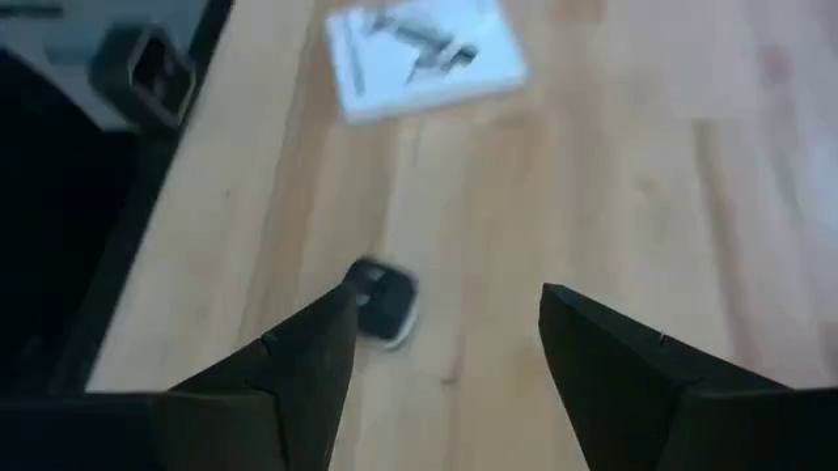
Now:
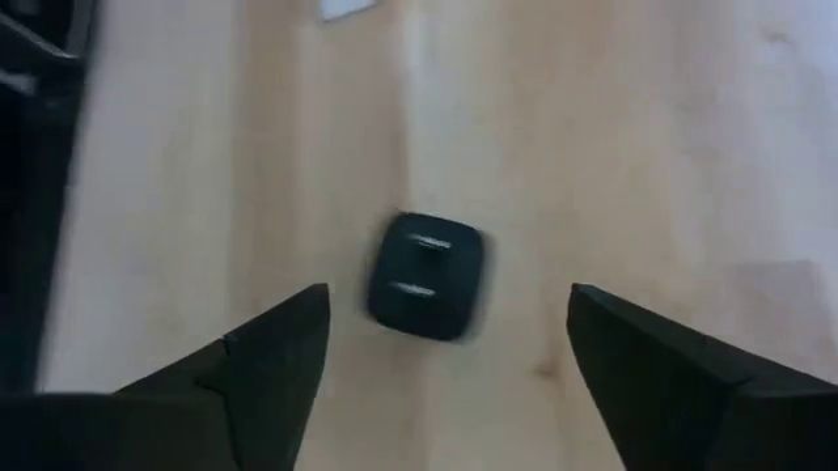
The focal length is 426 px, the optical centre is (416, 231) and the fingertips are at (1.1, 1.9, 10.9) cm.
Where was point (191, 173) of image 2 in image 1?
[238, 214]
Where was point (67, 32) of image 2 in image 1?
[176, 111]
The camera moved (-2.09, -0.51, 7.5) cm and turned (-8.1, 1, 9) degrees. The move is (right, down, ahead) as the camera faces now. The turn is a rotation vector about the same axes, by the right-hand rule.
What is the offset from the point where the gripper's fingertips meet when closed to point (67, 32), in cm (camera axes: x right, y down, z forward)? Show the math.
In image 1: (176, 111)
Lens distortion: small
Corrected for the turn = (176, 111) rotated by (8.1, -1, -9) degrees = (133, 84)
Parallax in x = 133 - 67 = 66 px
Pixels from centre = 133 - 416 = -283 px
Depth = (focal length * move right - pixels from centre * move ahead) / parallax = (426 * (-2.09) - (-283) * 7.5) / 66 = (-890.34 - (-2122.5)) / 66 = 1232.16 / 66 = 18.7 cm
Right of the camera ~ -15.6 cm
Down from the camera ~ -8.8 cm
Offset = (right, down, depth) - fingertips = (-15.6, -8.8, 18.7) - (1.1, 1.9, 10.9) = (-16.7, -10.7, 7.8) cm
Is that point where the fingertips would close? no
